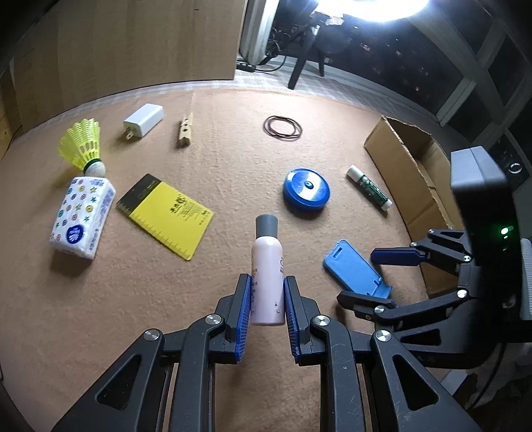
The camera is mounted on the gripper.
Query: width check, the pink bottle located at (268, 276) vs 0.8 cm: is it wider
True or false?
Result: True
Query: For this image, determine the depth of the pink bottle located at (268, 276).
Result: About 11.2 cm
